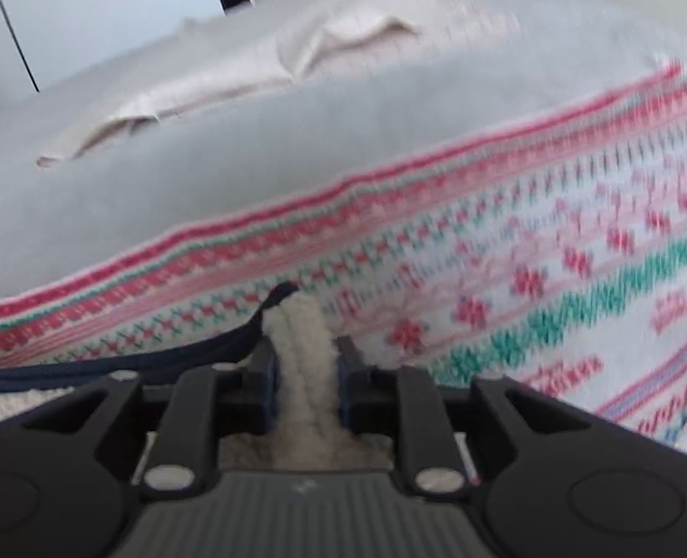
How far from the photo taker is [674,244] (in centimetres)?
17.0

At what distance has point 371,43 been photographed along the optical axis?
445 mm

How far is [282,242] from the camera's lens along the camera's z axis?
0.24 meters

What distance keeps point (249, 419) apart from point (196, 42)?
0.76 metres

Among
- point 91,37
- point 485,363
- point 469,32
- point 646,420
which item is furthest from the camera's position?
point 91,37

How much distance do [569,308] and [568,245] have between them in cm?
3.9

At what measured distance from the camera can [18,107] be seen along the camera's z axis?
84.1cm

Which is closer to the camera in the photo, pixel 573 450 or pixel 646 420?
pixel 573 450

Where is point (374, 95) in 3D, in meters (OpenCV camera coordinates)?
(0.028, -0.151, 0.361)

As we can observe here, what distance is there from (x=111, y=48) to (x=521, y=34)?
165.1cm

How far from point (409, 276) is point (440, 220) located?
4.1cm

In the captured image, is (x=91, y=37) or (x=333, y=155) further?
(x=91, y=37)

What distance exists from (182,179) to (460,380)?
25.2 cm

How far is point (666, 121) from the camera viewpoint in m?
0.24

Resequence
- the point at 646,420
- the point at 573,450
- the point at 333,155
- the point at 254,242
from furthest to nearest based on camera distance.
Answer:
1. the point at 333,155
2. the point at 254,242
3. the point at 646,420
4. the point at 573,450

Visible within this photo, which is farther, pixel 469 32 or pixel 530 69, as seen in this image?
pixel 469 32

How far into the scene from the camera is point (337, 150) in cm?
30.1

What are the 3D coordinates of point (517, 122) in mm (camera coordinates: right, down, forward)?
(118, -102, 281)

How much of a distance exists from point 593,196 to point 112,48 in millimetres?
1828

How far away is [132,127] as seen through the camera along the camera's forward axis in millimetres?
429

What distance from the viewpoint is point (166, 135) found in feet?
1.29

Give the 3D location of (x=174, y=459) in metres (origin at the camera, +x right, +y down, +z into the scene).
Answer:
(-0.025, 0.028, 0.062)

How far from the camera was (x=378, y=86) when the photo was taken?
0.37 m
